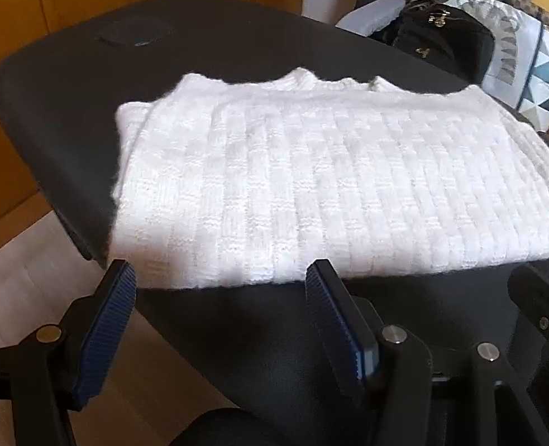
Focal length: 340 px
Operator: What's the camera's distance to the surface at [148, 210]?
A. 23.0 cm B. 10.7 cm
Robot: A
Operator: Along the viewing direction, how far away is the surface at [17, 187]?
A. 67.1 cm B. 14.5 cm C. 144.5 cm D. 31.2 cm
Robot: A
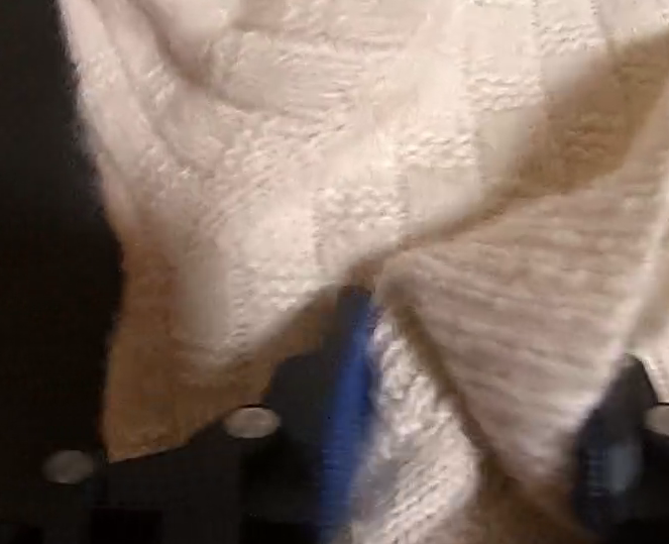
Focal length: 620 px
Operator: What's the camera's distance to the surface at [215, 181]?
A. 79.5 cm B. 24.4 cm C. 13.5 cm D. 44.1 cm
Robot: C
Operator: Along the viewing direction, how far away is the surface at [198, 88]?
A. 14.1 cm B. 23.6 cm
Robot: A
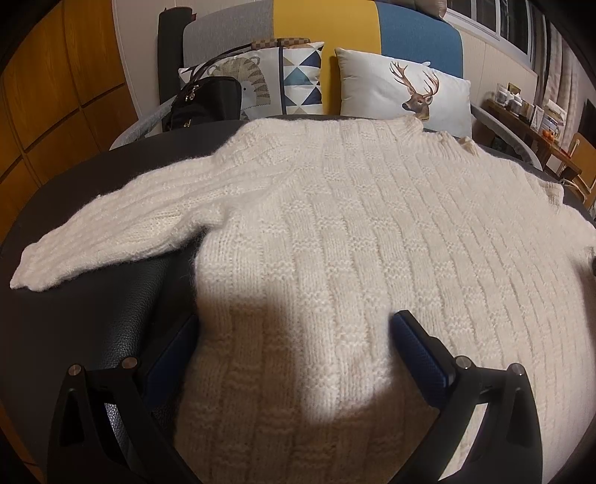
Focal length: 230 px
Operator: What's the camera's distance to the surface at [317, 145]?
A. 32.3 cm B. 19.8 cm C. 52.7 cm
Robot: B
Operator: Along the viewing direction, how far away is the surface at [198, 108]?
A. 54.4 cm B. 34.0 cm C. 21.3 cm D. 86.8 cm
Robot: A
